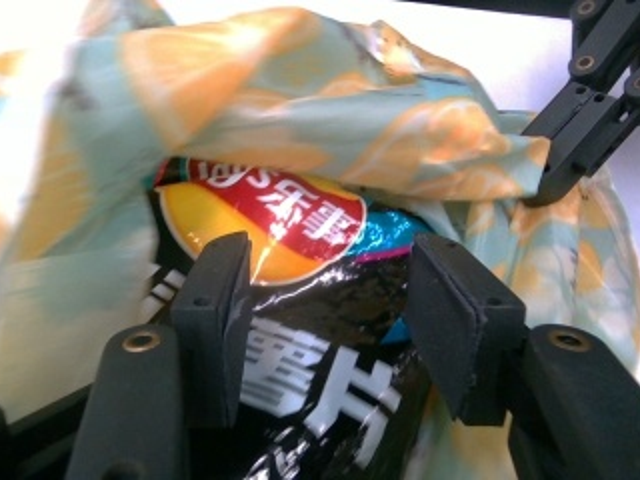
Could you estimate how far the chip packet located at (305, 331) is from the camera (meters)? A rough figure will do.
0.10 meters.
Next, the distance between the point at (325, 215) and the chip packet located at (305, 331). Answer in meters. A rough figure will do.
0.04 meters.
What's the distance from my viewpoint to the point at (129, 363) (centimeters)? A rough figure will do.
6 centimeters.
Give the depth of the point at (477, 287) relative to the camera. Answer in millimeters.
77 millimeters.
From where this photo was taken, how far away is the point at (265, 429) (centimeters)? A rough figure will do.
9 centimeters.
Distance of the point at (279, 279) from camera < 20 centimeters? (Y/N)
Y.
